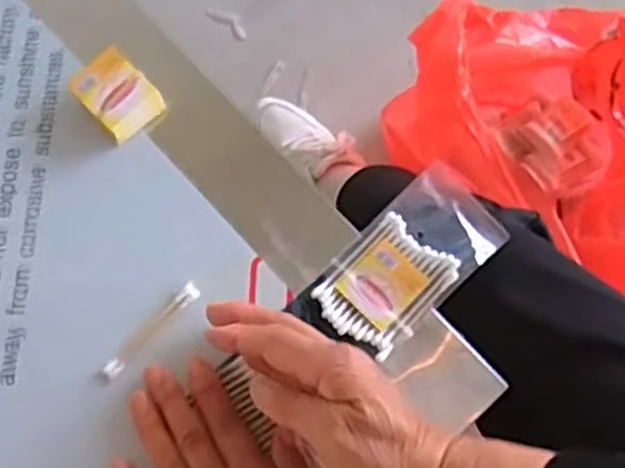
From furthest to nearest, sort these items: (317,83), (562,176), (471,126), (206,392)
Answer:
(317,83) → (562,176) → (471,126) → (206,392)

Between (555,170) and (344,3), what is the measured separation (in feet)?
1.24

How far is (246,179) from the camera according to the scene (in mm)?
485

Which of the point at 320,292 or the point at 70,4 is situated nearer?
the point at 320,292

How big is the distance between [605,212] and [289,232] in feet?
1.39

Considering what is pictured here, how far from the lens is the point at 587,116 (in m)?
0.90

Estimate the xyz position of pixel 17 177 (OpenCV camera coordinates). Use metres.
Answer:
(-0.192, -0.037, 0.481)

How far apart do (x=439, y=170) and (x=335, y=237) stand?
0.257 ft

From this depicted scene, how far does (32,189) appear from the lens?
0.48 meters

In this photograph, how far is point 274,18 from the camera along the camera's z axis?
1.03m

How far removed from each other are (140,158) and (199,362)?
14.1cm

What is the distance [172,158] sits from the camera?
1.597 ft

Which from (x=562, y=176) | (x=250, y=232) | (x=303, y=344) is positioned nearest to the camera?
(x=303, y=344)

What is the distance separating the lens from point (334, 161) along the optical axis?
2.807 feet

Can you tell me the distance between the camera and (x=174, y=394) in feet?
1.42

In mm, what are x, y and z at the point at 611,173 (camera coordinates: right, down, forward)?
(308, -63, 783)

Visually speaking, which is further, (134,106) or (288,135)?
(288,135)

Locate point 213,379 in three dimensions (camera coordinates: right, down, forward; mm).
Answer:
(-57, 84, 433)

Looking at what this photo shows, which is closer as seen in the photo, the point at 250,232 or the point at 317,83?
the point at 250,232

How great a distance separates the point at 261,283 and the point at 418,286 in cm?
9.7

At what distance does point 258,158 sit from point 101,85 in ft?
0.36

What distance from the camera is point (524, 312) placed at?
18.23 inches

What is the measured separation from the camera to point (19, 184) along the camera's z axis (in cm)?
47.9
